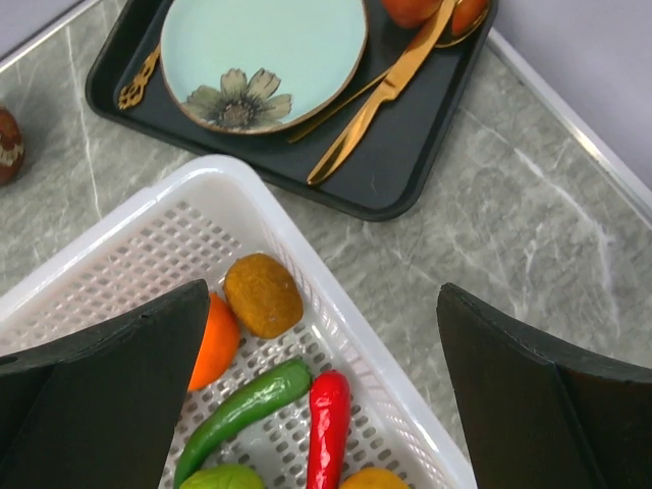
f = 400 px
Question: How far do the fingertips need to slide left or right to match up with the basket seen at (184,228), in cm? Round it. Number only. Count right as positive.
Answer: -10

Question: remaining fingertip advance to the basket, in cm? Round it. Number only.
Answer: 11

